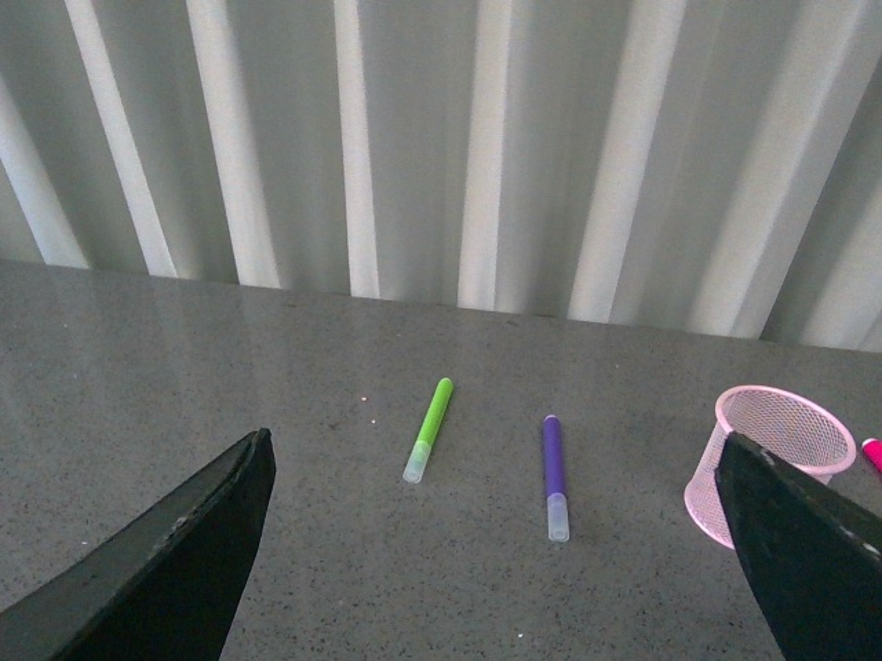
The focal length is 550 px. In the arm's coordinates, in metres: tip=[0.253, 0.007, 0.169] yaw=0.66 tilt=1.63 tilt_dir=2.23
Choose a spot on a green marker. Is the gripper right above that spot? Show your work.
Green marker: at (427, 434)
Spot straight below the gripper: below the image
Gap right in the image ≈ -0.015 m
Gap up in the image ≈ 0.320 m
Image right, in the arm's axes = (cos(yaw), sin(yaw)) = (cos(0.66), sin(0.66)) = (0.790, 0.613)
Image up, in the arm's axes = (-sin(yaw), cos(yaw)) = (-0.613, 0.790)
Move = gap right * image right + gap up * image up = -0.015 * (0.790, 0.613) + 0.320 * (-0.613, 0.790) = (-0.208, 0.244) m
New position = tip + move = (0.253, 0.007) + (-0.208, 0.244) = (0.045, 0.251) m
Distance to move = sqrt((-0.208)^2 + 0.244^2) = 0.321 m
Lined up (within 0.02 m)? 0.321 >= 0.02, so no
